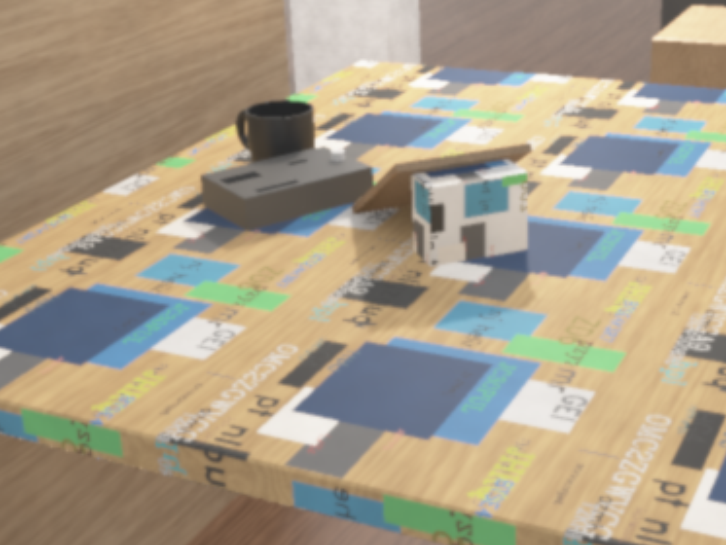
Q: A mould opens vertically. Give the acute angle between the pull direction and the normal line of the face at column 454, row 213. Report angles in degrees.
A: 90
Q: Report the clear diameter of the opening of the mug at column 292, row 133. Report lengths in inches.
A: 2.7
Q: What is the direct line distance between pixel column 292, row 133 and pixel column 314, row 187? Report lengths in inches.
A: 4.5
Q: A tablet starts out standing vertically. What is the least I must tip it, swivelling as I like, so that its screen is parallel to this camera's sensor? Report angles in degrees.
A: 23
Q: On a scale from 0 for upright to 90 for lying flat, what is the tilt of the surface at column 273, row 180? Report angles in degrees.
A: 89
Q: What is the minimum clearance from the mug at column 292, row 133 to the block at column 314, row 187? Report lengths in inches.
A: 0.5
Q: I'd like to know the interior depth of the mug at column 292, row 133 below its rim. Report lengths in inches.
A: 2.4
